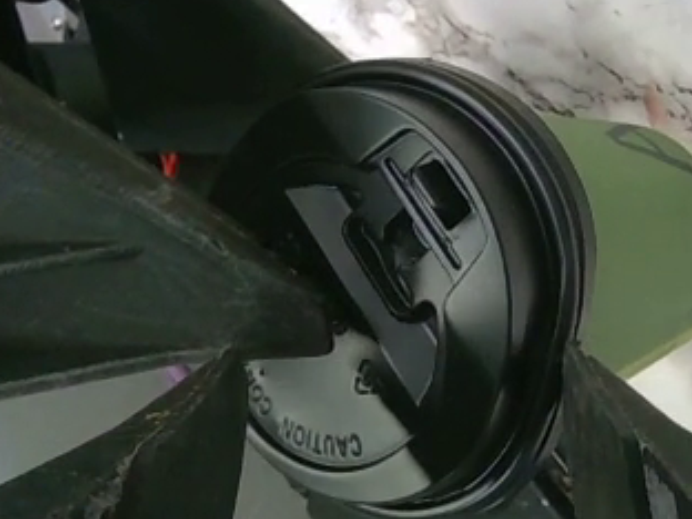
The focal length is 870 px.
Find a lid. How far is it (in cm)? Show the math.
Location: (400, 180)
Edge pixels: (378, 62), (449, 511)
Apparent span = sqrt((449 - 378)^2 + (511 - 62)^2) = 455 px
Physical span ≈ 8.4 cm
Depth = focal length * physical span / apparent span = 870 * 8.4 / 455 = 16.1 cm
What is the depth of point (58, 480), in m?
0.09
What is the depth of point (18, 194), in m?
0.14
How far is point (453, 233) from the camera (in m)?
0.15
